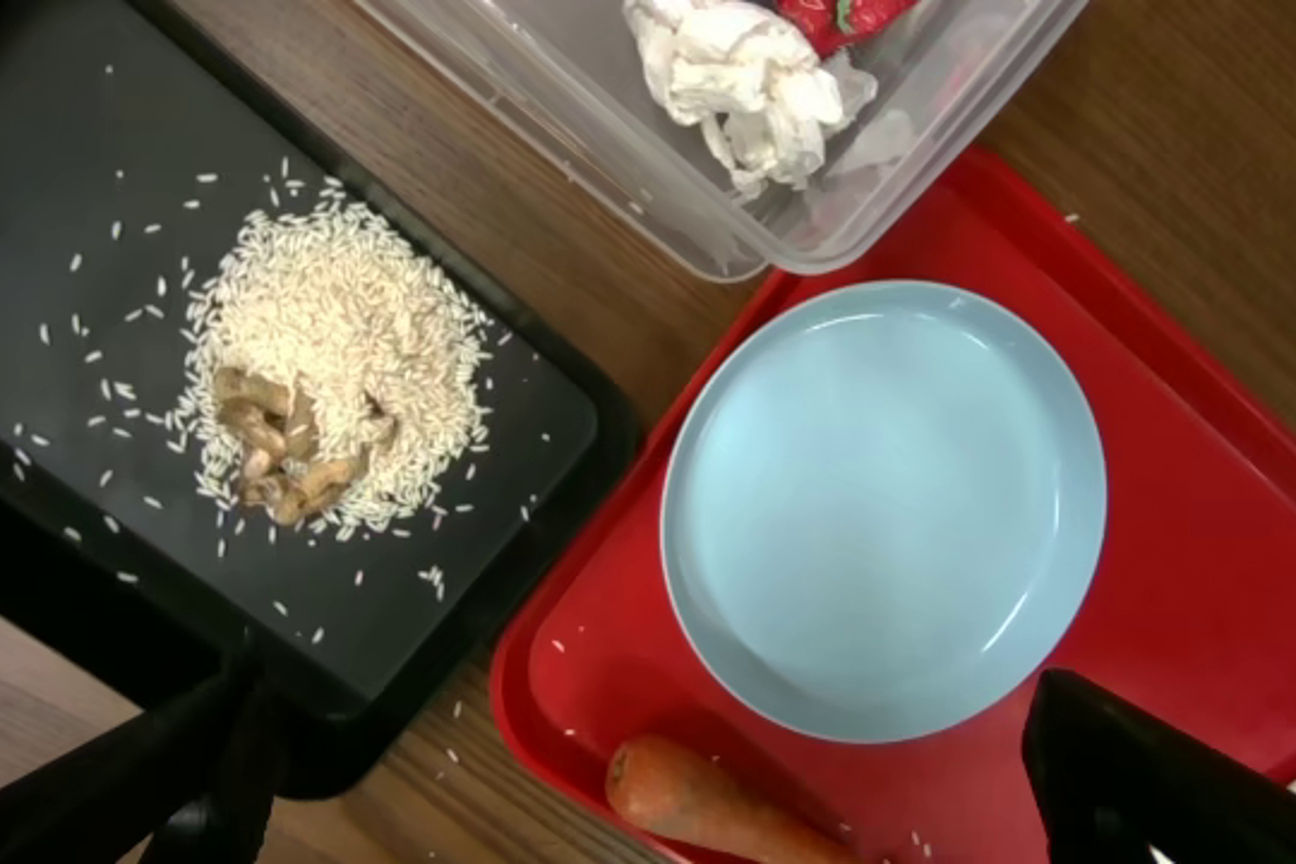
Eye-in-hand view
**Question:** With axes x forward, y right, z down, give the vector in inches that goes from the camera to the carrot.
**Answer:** 11.6, 0.4, 5.4

